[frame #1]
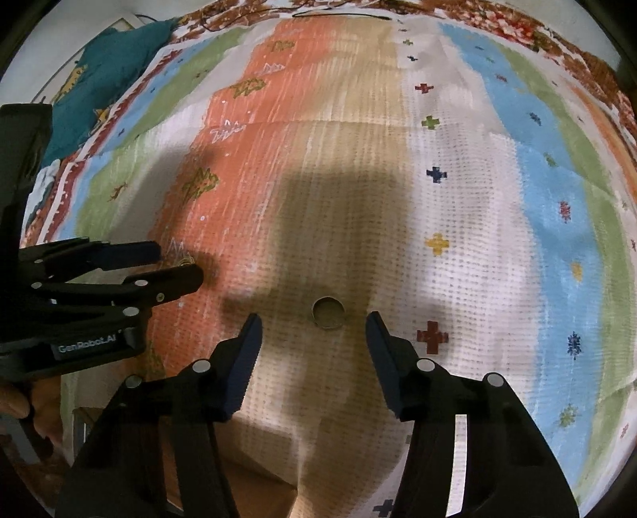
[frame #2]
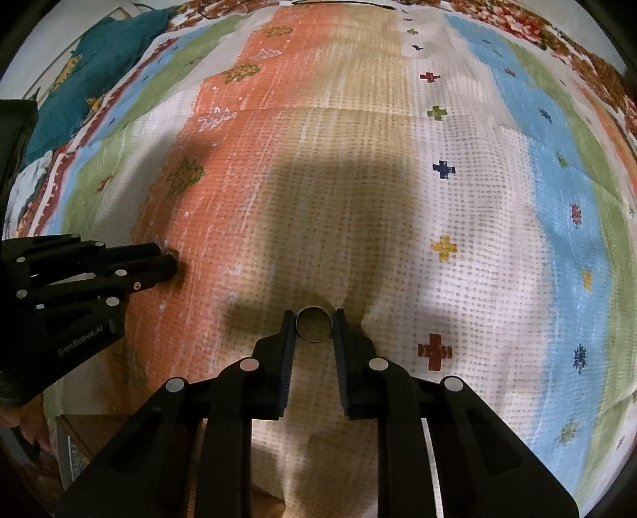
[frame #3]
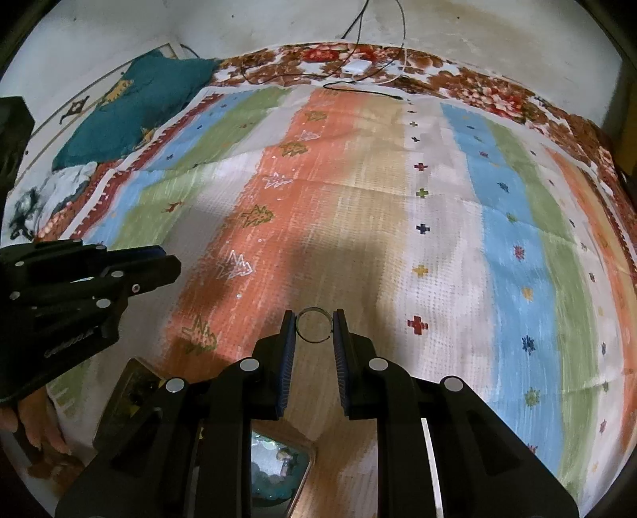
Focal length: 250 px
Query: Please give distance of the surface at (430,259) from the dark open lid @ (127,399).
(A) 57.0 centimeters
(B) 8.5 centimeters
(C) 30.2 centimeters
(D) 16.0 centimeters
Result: (C)
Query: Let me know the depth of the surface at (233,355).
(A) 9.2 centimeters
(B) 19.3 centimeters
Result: (B)
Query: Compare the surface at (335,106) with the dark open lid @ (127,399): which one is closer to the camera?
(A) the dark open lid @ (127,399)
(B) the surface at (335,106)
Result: (A)
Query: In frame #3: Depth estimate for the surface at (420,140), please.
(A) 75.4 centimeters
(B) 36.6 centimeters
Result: (B)
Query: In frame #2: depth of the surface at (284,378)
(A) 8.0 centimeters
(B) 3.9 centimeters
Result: (A)
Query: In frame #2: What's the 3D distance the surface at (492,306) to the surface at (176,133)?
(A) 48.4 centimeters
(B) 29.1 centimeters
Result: (B)
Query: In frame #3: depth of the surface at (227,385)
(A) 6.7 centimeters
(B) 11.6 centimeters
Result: (A)
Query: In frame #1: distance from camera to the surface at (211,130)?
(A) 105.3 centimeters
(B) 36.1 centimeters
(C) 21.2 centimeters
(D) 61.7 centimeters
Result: (C)
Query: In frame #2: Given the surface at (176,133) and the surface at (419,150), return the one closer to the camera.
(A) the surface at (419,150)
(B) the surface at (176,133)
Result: (A)
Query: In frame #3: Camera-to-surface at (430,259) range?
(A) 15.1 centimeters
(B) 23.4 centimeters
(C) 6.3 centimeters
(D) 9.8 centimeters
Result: (B)
